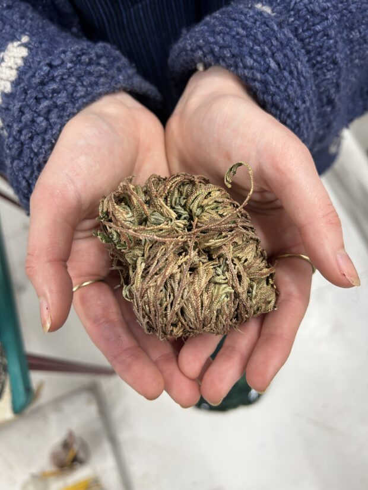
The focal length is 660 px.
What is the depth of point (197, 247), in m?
0.274
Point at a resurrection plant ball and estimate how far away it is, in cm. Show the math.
Location: (186, 255)
Edges: (118, 189), (250, 317)
Apparent size = √((250 − 118)² + (317 − 189)²) = 184 px
Real size ≈ 7.7 cm
Distance = focal length × real size ÷ apparent size = 660 × 7.7 ÷ 184 = 27.6 cm
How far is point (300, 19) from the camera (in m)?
0.296
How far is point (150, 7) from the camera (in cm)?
32.7
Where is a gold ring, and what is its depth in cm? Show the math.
Location: (297, 256)
Edges: (273, 257), (315, 268)
Apparent size = √((315 − 273)² + (268 − 257)²) = 43 px
Real size ≈ 1.9 cm
Distance = focal length × real size ÷ apparent size = 660 × 1.9 ÷ 43 = 29.2 cm
